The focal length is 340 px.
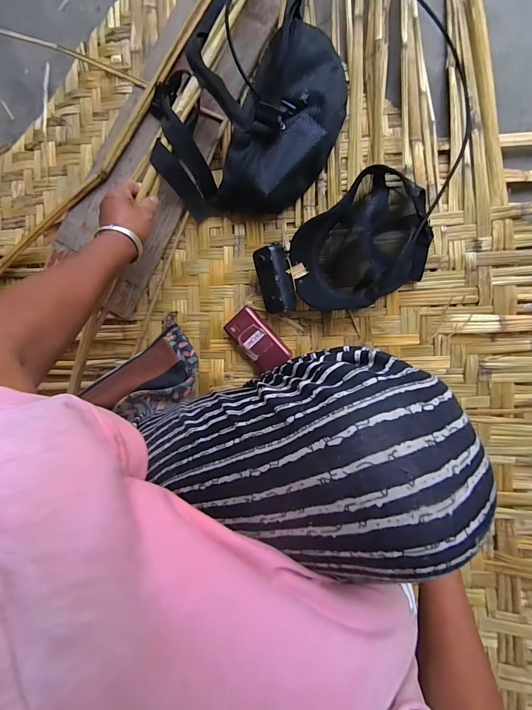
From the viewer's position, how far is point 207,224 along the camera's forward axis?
0.565 meters

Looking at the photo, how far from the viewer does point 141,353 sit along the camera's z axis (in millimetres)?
579

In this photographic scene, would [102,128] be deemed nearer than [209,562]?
No

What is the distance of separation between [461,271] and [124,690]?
576 mm

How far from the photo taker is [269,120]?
46.1 centimetres

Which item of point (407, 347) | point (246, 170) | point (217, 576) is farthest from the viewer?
point (407, 347)

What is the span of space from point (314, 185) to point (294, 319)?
21.5 centimetres

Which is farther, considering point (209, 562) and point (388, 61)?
point (388, 61)

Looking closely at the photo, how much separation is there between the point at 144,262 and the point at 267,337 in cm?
24.3

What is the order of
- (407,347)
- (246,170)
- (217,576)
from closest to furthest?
(217,576)
(246,170)
(407,347)

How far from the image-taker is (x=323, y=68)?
467 mm

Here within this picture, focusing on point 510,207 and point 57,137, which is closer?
point 510,207

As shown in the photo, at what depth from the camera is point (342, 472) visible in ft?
0.508

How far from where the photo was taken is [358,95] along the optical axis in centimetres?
52.3

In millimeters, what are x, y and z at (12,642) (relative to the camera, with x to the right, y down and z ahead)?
(-69, 77, 94)

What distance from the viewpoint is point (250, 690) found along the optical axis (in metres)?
0.137

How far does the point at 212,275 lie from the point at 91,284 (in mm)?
233

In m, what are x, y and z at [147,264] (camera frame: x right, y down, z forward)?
(-0.201, -0.154, 0.562)

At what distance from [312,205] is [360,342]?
0.762ft

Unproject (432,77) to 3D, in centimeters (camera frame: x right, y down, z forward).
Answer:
(25.9, -43.5, 52.0)

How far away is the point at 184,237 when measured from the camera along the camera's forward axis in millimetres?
566

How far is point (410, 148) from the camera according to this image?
0.507 meters

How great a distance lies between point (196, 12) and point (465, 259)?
0.561 metres
